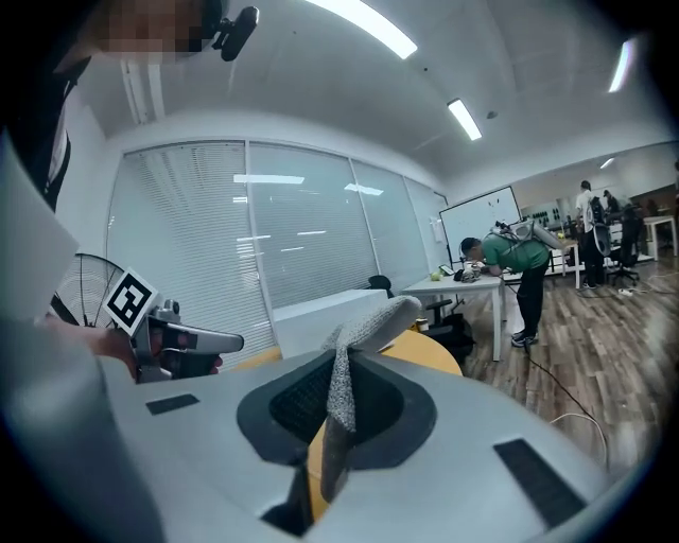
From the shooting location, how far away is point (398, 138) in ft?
8.141

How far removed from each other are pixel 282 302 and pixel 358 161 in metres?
1.795

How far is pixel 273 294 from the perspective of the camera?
3.462 feet

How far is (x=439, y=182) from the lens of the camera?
321.4 centimetres

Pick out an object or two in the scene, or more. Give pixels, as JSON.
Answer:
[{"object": "grey cloth", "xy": [367, 334]}]

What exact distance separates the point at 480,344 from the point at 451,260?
146.0 centimetres

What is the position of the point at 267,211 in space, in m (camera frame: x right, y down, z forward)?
(-0.536, -0.449, 1.104)

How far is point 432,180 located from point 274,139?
3.263 meters

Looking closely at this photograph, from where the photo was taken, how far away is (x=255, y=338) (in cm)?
94.1

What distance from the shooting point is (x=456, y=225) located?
2.158 meters

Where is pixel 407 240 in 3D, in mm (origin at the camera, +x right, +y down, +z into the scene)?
(902, -413, 2005)

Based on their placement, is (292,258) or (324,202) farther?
(324,202)

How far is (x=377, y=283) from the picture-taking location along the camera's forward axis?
134.9 centimetres

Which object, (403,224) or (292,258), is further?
(403,224)

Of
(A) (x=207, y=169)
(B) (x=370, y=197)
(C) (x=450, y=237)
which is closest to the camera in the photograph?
(A) (x=207, y=169)

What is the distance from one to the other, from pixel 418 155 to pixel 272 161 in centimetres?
325.8

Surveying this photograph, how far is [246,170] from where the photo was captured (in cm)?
103.7

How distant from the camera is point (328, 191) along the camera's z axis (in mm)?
1425
